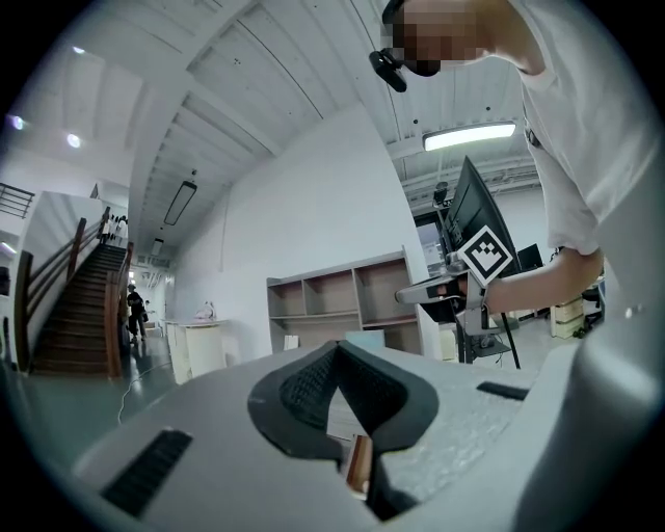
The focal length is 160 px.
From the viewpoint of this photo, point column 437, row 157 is 73.6 in away.
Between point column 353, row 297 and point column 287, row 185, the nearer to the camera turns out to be point column 353, row 297.
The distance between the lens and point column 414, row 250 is 30.1 in.
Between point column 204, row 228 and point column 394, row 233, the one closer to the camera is point column 394, row 233.
